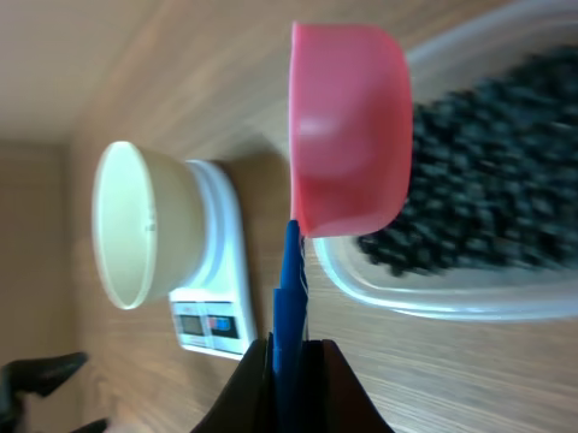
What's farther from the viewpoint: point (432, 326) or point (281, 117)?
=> Point (281, 117).
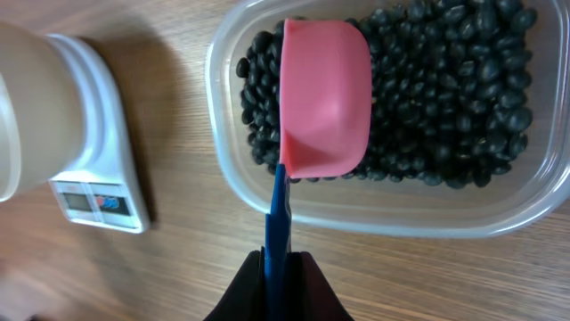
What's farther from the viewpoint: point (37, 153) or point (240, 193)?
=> Point (37, 153).
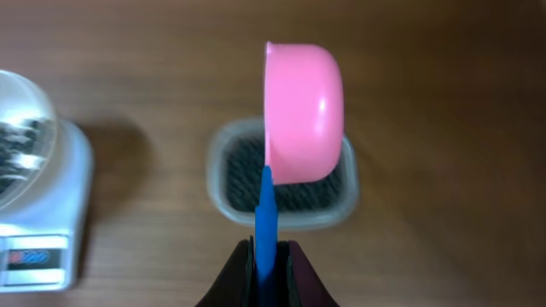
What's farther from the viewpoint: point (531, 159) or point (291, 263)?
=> Point (531, 159).
